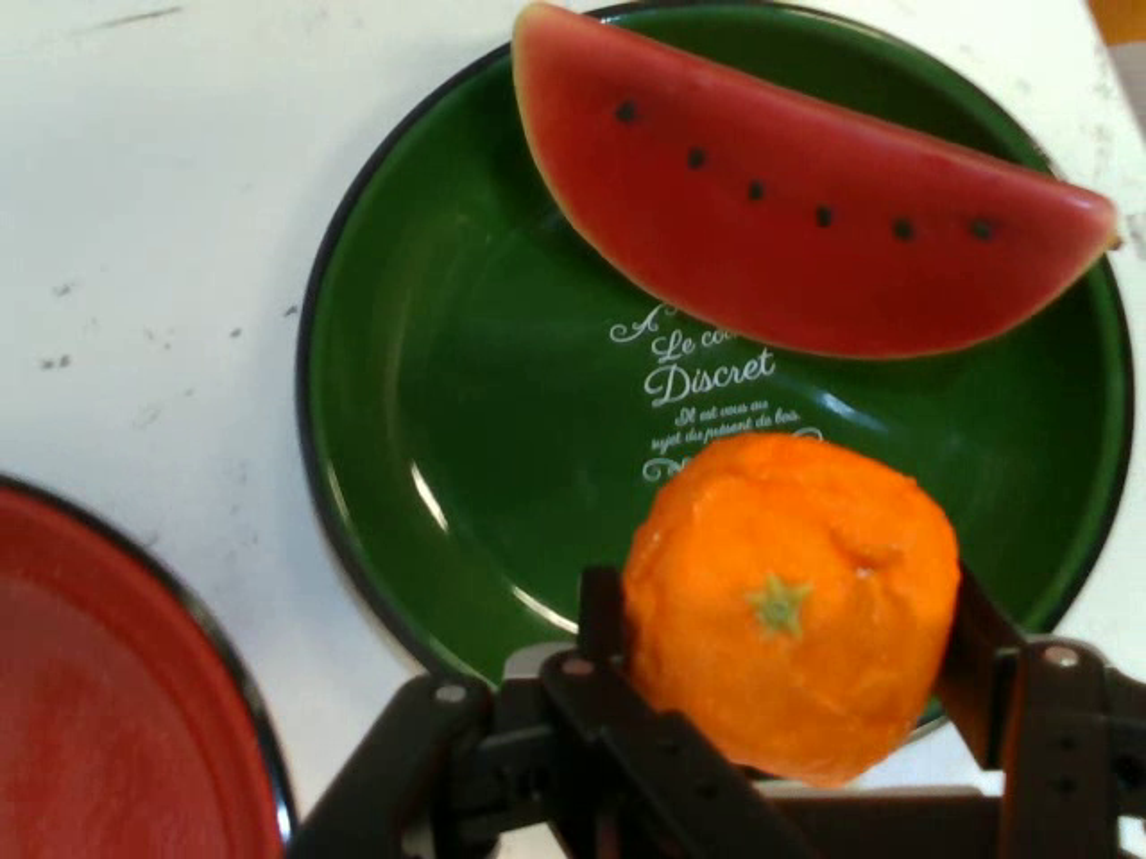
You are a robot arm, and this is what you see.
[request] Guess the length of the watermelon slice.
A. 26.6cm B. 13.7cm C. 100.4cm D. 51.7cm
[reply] B. 13.7cm
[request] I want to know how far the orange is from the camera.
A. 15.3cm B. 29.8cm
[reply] A. 15.3cm
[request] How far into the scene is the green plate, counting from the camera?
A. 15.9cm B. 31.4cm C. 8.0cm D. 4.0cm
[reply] B. 31.4cm
